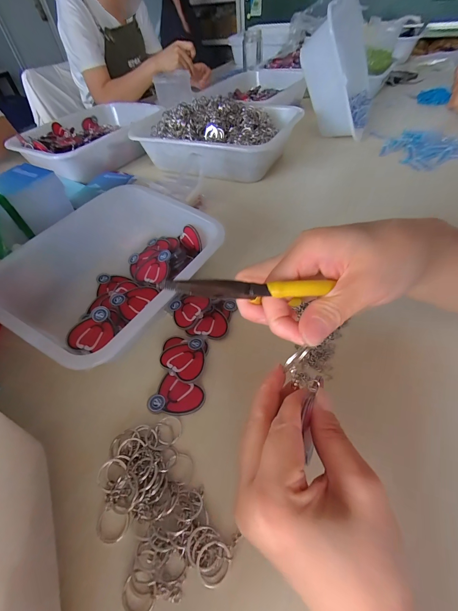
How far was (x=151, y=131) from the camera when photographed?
2.037 ft

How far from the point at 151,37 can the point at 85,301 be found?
130.6 centimetres

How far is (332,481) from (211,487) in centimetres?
12.5

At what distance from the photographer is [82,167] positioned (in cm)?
58.1

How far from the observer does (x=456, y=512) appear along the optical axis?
196 millimetres

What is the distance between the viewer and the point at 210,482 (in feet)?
0.73

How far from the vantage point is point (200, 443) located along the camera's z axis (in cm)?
24.3

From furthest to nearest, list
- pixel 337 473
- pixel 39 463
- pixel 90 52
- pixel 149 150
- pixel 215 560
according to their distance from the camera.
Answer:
pixel 90 52, pixel 149 150, pixel 39 463, pixel 215 560, pixel 337 473

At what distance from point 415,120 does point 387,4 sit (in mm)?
906

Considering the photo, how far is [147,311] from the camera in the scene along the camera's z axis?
0.28 metres

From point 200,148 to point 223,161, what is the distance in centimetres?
5.0

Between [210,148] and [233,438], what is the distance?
48.2 centimetres

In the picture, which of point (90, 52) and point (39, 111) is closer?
point (90, 52)

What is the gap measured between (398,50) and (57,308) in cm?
132.1

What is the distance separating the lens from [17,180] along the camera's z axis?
0.40 m

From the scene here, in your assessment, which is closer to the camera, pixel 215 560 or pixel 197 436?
pixel 215 560

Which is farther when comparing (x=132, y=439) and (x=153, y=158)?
(x=153, y=158)

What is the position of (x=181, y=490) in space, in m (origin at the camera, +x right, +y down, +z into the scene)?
(-0.039, 0.151, 0.218)

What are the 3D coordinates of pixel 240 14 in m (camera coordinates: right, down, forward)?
(0.060, -1.597, 1.507)

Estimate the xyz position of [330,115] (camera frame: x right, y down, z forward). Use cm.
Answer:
(24.4, -45.6, 66.1)

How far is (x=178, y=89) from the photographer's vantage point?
26.40 inches

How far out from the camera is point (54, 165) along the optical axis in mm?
561

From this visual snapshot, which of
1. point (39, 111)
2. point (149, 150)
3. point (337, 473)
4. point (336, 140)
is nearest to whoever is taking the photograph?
point (337, 473)
